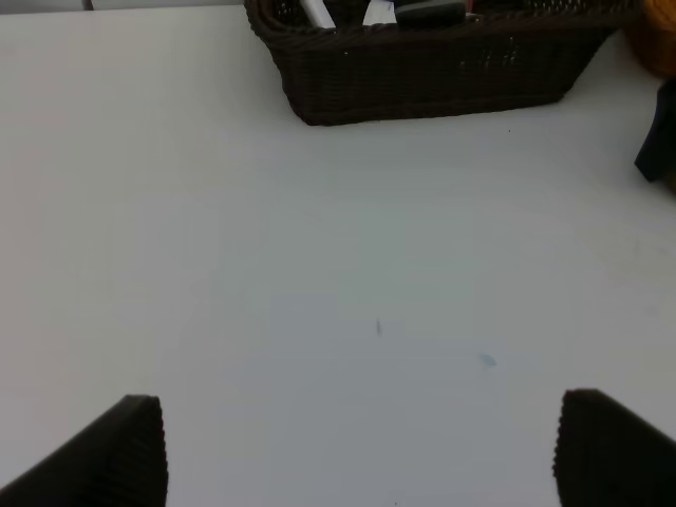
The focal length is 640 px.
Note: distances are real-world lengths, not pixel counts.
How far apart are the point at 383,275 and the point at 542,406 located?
4.45 inches

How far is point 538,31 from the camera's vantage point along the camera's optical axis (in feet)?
1.25

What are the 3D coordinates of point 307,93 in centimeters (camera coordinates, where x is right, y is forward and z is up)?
(-2.4, 42.5, 10.9)

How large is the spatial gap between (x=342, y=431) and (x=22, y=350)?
17.7cm

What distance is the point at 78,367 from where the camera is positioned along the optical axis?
1.114 ft

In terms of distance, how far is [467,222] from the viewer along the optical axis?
40.3cm

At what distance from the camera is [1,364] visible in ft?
1.11

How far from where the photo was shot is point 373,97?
0.43m

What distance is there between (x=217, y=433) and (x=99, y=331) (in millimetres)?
93

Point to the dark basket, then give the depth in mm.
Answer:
[423,74], 415 mm

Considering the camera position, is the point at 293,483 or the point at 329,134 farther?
the point at 329,134

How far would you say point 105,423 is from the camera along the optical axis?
0.345ft

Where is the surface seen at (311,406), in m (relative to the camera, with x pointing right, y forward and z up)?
(-0.017, 0.325, -0.075)

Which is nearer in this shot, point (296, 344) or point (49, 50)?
point (296, 344)

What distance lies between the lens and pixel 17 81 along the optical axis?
0.49 meters

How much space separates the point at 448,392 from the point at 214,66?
1.047 ft

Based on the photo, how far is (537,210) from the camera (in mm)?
409
